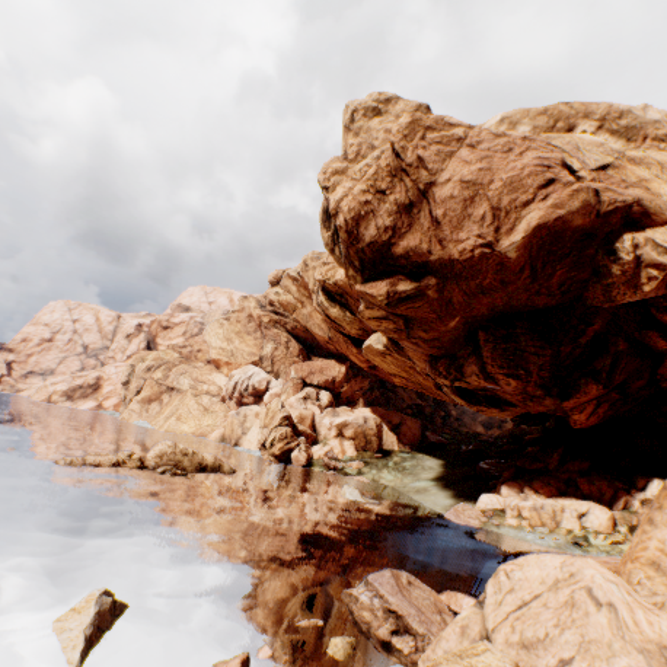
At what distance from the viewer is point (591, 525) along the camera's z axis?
40519mm

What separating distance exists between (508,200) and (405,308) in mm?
10718

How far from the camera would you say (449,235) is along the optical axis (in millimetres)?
36550

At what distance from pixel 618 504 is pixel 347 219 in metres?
33.7

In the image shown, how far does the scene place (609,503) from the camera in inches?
1675

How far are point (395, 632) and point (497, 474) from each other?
41504mm

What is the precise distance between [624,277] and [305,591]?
31.2 metres

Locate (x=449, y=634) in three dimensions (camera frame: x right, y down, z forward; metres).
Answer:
(2.35, 6.18, 9.30)

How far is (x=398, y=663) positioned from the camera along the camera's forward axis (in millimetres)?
15040

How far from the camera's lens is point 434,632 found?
15252 millimetres

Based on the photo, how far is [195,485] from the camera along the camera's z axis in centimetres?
3721

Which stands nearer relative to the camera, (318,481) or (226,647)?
(226,647)

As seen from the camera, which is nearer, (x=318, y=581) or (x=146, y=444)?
(x=318, y=581)

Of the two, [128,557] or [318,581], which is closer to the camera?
[128,557]

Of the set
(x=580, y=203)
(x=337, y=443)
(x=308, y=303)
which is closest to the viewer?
(x=580, y=203)

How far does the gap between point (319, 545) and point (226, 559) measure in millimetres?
7106

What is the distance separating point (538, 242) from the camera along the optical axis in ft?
114

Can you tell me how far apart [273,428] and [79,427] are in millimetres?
27967

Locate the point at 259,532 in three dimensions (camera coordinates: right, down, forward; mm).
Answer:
(-4543, 12216, 27193)

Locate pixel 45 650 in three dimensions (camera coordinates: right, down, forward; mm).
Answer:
(-8225, 9069, 11776)

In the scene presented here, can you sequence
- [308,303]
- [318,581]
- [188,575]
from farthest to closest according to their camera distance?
[308,303] > [318,581] > [188,575]

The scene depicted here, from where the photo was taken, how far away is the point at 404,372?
206 feet

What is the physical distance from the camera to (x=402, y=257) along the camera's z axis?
38468 millimetres
